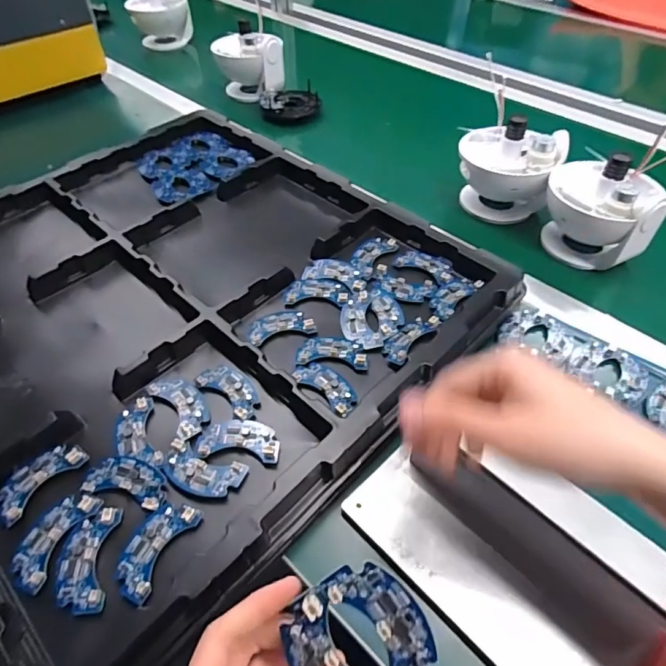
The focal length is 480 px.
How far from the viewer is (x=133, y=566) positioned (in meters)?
0.312

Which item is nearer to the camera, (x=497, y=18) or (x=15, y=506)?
(x=15, y=506)

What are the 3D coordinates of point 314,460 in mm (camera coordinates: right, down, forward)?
(-13, 92, 342)

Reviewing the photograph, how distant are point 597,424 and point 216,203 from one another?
0.490 m

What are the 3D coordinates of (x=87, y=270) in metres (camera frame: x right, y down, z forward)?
(-0.256, -0.066, 0.495)

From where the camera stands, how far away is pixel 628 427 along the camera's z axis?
0.229m

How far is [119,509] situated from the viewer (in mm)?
339

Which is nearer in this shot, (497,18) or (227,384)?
(227,384)

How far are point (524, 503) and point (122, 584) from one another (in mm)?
263

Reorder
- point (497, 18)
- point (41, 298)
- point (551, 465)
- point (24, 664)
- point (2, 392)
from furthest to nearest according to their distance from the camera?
point (497, 18) > point (41, 298) > point (2, 392) > point (24, 664) > point (551, 465)

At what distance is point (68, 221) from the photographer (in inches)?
22.51

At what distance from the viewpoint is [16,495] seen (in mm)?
342

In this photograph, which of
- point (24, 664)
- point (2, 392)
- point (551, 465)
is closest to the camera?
point (551, 465)

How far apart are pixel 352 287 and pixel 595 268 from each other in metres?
0.281

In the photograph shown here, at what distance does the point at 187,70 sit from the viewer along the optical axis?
1057 mm

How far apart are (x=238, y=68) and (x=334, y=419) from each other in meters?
0.701

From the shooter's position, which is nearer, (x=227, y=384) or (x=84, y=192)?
(x=227, y=384)

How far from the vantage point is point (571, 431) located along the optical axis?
0.785 feet

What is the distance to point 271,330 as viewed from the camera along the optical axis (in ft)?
1.461

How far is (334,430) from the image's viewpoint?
356 millimetres

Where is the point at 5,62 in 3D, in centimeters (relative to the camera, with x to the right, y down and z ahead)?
(-52.2, -43.1, 75.6)

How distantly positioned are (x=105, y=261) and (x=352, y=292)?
0.269 metres

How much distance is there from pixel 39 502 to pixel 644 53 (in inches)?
73.51
